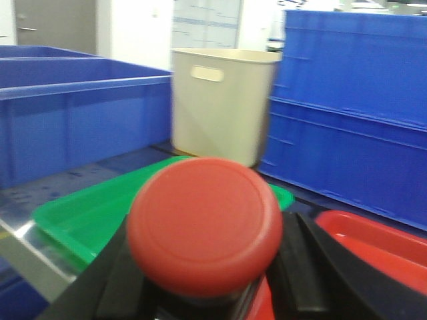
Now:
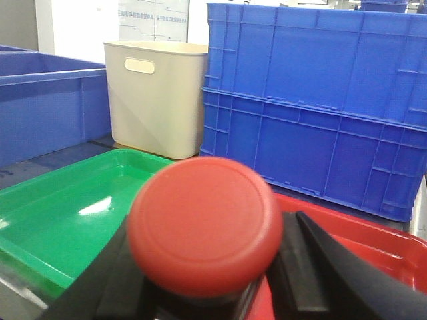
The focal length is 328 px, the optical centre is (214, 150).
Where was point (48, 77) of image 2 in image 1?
[119, 83]
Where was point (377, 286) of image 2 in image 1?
on the gripper
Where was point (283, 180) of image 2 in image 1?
[352, 197]
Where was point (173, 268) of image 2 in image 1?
moved
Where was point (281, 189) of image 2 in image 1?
[351, 207]
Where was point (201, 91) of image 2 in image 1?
[269, 100]
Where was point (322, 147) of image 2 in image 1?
[405, 166]
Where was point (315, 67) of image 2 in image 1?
[402, 78]
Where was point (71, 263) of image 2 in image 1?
hidden
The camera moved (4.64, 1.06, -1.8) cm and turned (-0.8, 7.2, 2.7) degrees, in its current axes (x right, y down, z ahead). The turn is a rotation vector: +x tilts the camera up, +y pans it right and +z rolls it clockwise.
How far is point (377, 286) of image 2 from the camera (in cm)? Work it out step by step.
In image 1: it moves with the camera, so can't triangulate
Depth by eye ≈ 6.9 cm
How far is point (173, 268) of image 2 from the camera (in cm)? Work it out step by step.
In image 1: it moved, so can't triangulate
Depth by eye ≈ 7.2 cm
